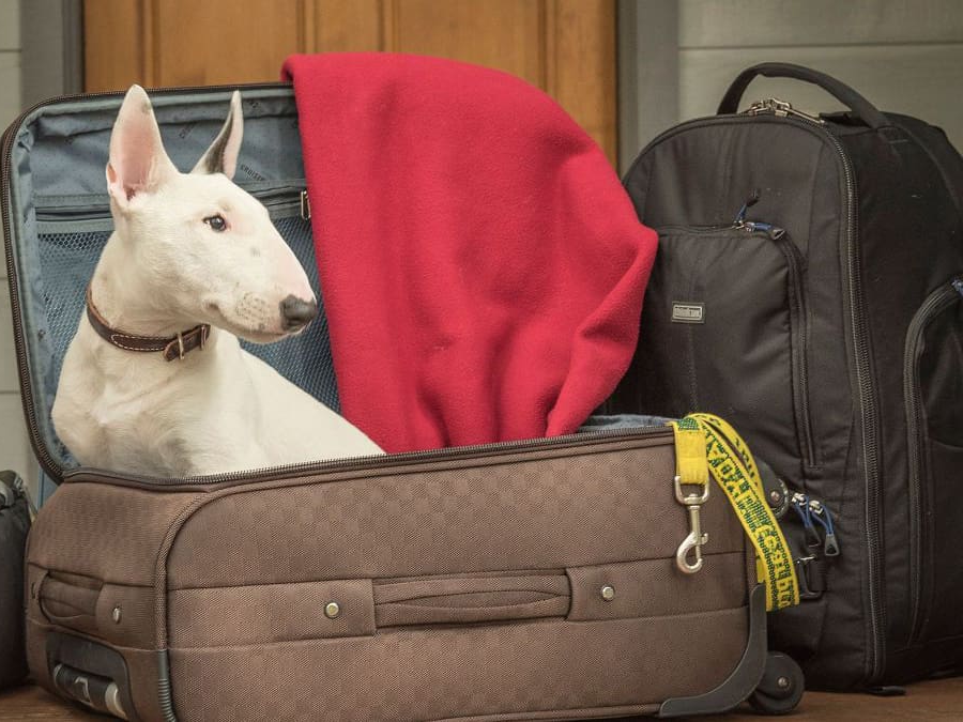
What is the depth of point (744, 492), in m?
2.487
